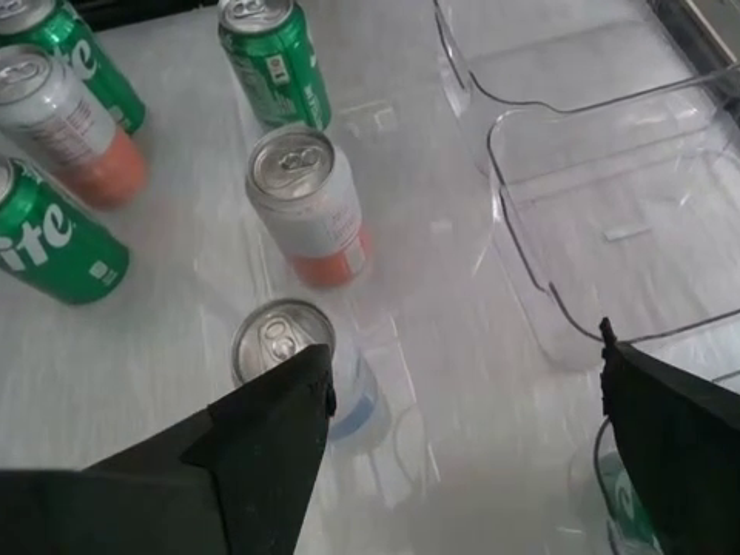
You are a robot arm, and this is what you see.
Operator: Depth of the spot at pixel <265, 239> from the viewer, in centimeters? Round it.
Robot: 43 centimeters
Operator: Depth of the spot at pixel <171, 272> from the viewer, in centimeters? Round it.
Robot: 43 centimeters
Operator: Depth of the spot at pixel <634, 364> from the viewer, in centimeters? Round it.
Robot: 9 centimeters
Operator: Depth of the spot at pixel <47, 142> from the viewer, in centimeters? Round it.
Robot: 38 centimeters
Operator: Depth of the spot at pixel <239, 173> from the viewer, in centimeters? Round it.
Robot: 47 centimeters
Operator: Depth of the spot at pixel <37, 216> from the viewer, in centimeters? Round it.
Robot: 34 centimeters
